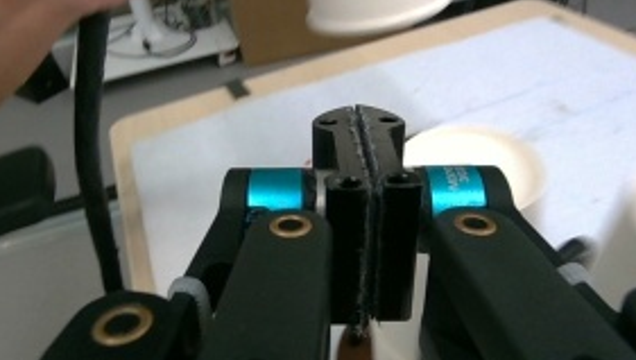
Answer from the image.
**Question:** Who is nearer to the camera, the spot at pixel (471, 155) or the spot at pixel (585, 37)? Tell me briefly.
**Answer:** Should be the spot at pixel (471, 155).

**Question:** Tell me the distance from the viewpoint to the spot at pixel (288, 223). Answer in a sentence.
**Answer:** The camera is 7.4 centimetres from the spot at pixel (288, 223).

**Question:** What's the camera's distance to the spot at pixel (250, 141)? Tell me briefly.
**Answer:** 46.4 centimetres or so.

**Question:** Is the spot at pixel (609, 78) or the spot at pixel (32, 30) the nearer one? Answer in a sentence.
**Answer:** The spot at pixel (32, 30) is in front.

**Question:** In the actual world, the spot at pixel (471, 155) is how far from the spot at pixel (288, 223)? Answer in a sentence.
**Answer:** It's about 13.0 centimetres.

